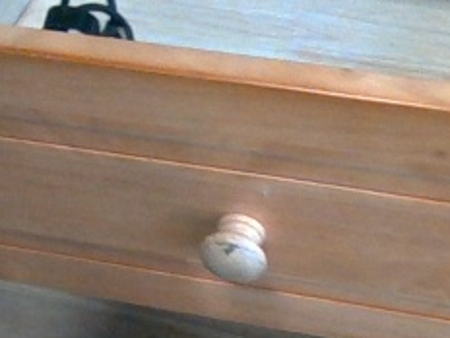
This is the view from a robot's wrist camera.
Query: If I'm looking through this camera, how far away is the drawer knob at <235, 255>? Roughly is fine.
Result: Approximately 282 mm.
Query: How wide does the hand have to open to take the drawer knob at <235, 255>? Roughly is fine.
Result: Something like 22 mm.
